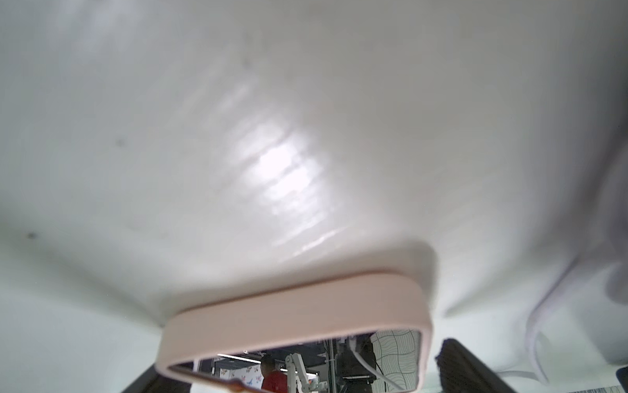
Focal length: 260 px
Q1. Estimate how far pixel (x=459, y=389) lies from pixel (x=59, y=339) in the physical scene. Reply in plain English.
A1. Pixel (x=59, y=339) and pixel (x=459, y=389) are 12.7 centimeters apart.

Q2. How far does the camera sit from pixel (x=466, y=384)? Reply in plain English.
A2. From where the picture was taken, pixel (x=466, y=384) is about 7.8 centimeters away.

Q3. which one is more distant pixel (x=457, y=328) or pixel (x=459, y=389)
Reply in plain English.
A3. Between pixel (x=457, y=328) and pixel (x=459, y=389), the one lying at greater depth is pixel (x=457, y=328).

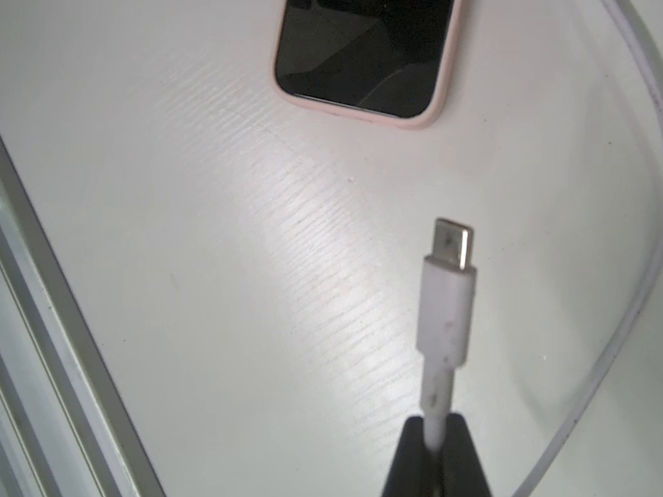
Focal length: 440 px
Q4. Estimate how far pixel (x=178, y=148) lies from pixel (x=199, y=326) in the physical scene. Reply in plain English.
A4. Pixel (x=199, y=326) and pixel (x=178, y=148) are 7.9 centimeters apart.

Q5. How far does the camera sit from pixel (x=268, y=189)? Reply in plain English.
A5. From where the picture was taken, pixel (x=268, y=189) is about 20.8 centimeters away.

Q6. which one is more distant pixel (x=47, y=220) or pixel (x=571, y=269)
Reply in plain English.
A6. Between pixel (x=47, y=220) and pixel (x=571, y=269), the one lying at greater depth is pixel (x=47, y=220).

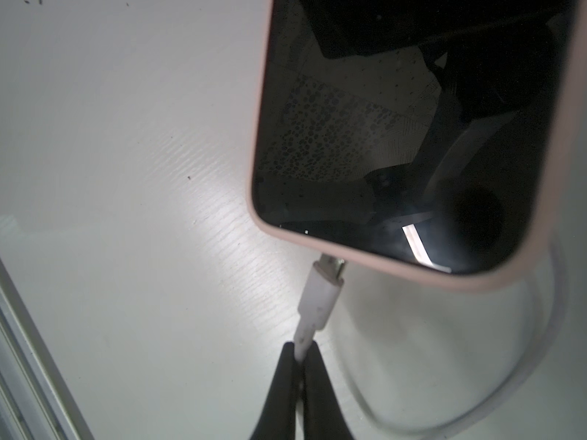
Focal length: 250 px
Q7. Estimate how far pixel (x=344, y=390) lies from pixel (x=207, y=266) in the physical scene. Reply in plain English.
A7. Pixel (x=207, y=266) and pixel (x=344, y=390) are 10.3 centimeters apart.

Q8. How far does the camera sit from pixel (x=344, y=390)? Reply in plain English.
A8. From where the picture was taken, pixel (x=344, y=390) is about 13.8 centimeters away.

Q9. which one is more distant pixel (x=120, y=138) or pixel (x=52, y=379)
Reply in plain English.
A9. Between pixel (x=120, y=138) and pixel (x=52, y=379), the one lying at greater depth is pixel (x=52, y=379).

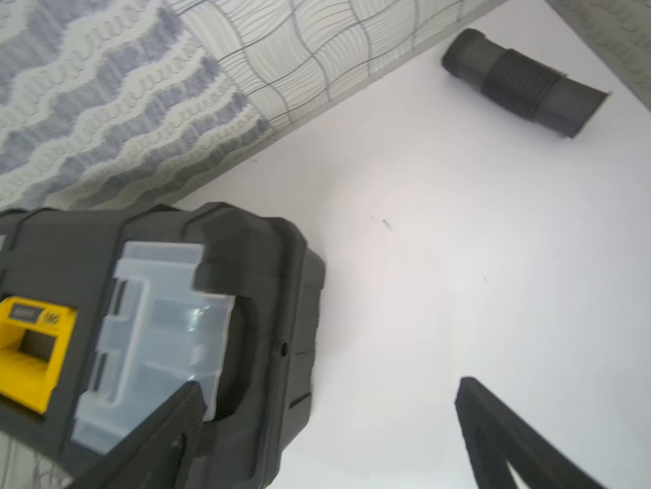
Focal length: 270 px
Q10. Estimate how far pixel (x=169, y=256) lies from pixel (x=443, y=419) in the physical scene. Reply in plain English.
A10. Pixel (x=443, y=419) and pixel (x=169, y=256) are 28.3 centimeters apart.

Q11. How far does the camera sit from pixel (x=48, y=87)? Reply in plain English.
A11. From where the picture was taken, pixel (x=48, y=87) is about 29.6 centimeters away.

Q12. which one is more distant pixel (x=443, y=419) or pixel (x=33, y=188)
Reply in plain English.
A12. Between pixel (x=443, y=419) and pixel (x=33, y=188), the one lying at greater depth is pixel (x=33, y=188).

